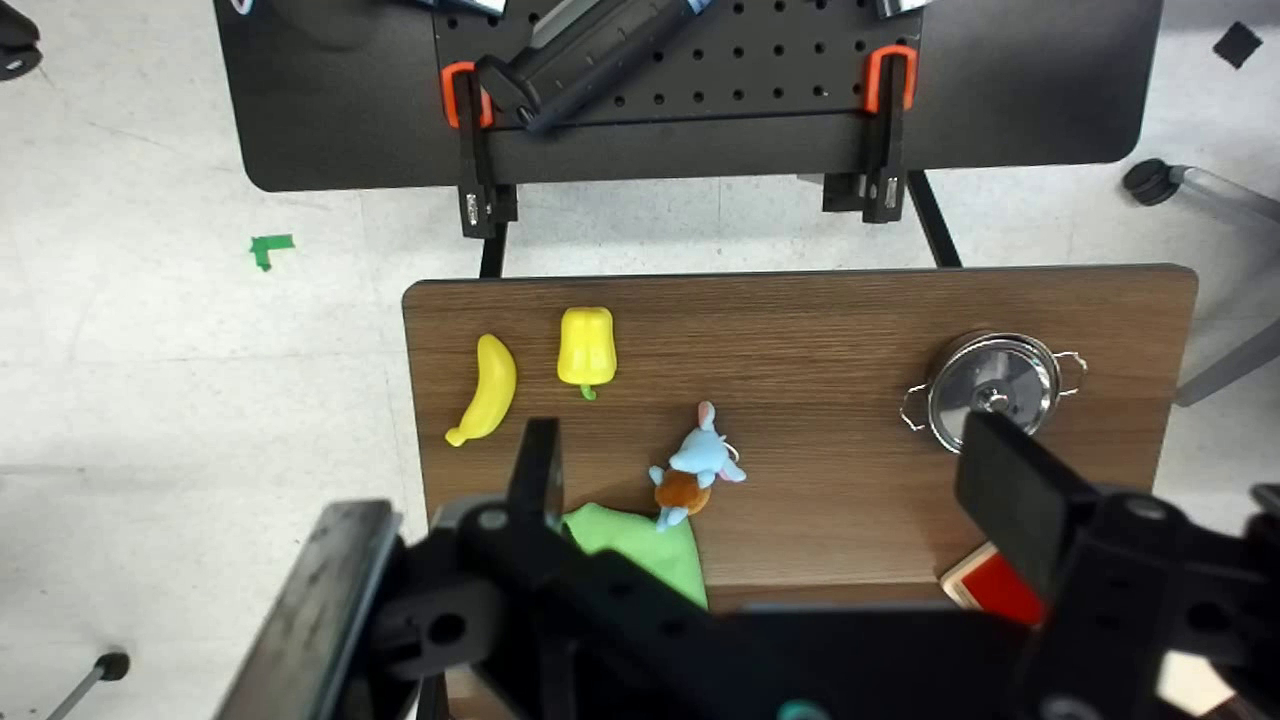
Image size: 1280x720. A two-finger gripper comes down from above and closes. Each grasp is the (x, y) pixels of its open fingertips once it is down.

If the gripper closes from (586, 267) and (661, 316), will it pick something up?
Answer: No

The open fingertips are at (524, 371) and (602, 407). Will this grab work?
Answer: No

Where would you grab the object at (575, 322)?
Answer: [[548, 350], [628, 351]]

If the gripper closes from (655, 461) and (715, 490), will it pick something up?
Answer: Yes

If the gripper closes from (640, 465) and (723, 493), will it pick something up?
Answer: Yes

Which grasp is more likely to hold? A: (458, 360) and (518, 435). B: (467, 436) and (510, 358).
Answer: A

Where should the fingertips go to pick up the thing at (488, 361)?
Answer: [[464, 386], [521, 407]]

